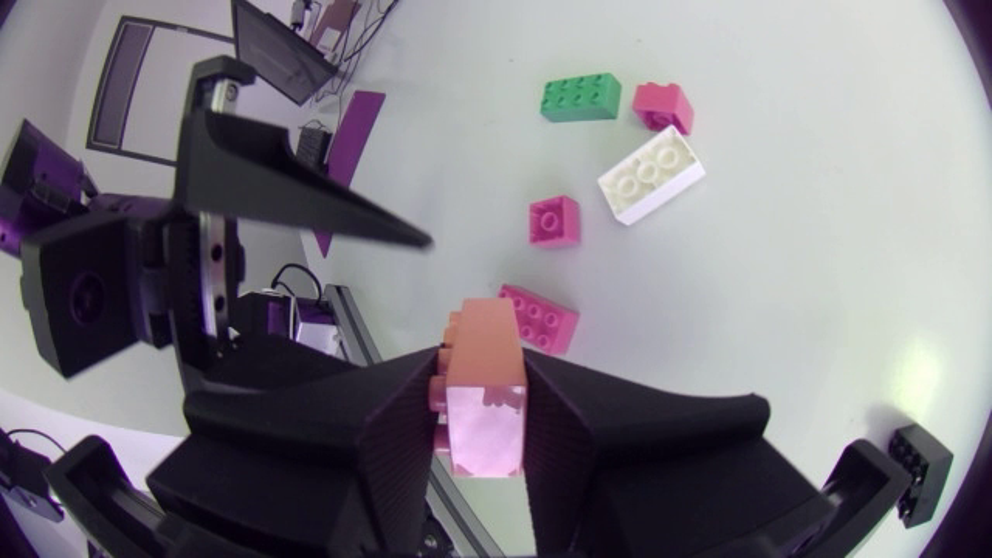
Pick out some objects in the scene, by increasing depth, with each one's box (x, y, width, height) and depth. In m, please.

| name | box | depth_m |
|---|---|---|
| white toy brick | [598, 126, 107, 99] | 0.182 |
| green toy brick | [541, 73, 81, 49] | 0.232 |
| purple flat panel | [315, 90, 71, 167] | 0.692 |

